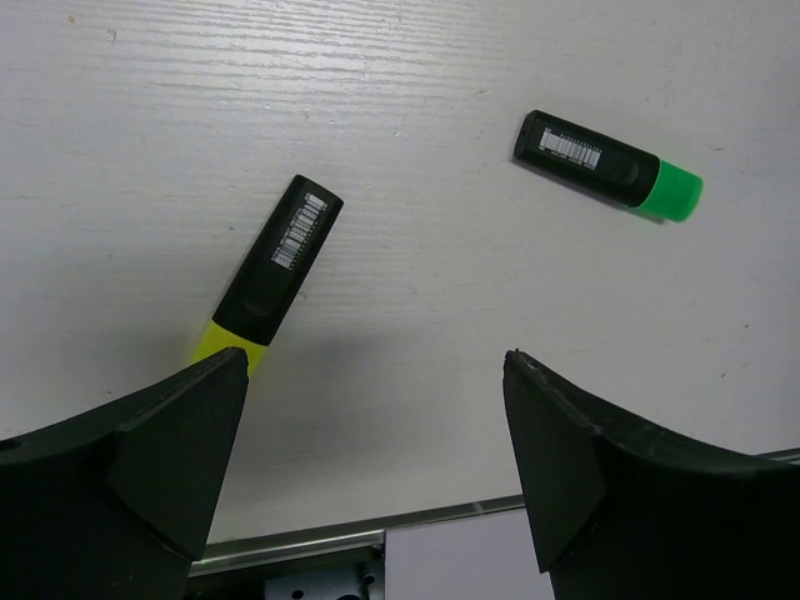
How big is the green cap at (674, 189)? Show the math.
True size ≈ 2.5 cm
Opposite edges: (661, 217), (684, 170)
Size in pixels = √((684 − 661)² + (217 − 170)²) = 52 px
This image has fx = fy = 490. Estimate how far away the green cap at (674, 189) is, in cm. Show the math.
Distance from the camera = focal length × true size / size in pixels = 490 × 2.5 / 52 = 23.6 cm
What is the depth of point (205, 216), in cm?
20.8
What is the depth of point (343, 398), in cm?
25.0
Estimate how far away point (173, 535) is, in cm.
10.1
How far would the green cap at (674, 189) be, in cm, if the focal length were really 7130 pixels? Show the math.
Distance from the camera = focal length × true size / size in pixels = 7130 × 2.5 / 52 = 342.8 cm
